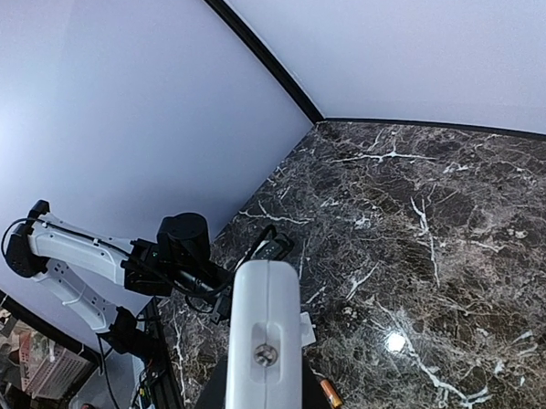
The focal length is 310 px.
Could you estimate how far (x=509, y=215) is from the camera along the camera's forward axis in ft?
1.08

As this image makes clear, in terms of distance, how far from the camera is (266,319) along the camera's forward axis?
0.07 m

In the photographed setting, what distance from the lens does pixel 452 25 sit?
36.4cm

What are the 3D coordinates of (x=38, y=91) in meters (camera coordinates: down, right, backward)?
(-0.281, -0.571, -0.584)

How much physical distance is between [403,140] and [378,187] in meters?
0.12

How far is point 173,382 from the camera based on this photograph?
53.8 cm

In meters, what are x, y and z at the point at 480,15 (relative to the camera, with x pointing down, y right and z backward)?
(-0.262, 0.289, -0.313)

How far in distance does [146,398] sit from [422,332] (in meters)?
0.57

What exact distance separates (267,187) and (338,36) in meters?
0.42

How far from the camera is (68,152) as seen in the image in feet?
2.14

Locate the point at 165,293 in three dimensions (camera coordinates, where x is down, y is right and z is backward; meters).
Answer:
(0.137, -0.165, -0.450)

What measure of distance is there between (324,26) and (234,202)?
52.5 centimetres

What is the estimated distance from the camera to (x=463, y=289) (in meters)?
0.32

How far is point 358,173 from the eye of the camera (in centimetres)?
60.7

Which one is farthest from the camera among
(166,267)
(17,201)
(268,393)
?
(17,201)

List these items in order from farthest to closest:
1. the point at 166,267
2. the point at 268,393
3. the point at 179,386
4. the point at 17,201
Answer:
the point at 17,201
the point at 179,386
the point at 166,267
the point at 268,393

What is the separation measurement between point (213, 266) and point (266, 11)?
1.969 ft

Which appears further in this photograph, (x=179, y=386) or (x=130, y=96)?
(x=130, y=96)

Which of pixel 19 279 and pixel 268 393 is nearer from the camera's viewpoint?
pixel 268 393

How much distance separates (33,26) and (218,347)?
2.851 feet

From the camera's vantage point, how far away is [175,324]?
0.68m

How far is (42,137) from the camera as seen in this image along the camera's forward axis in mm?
614

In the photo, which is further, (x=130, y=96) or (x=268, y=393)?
(x=130, y=96)
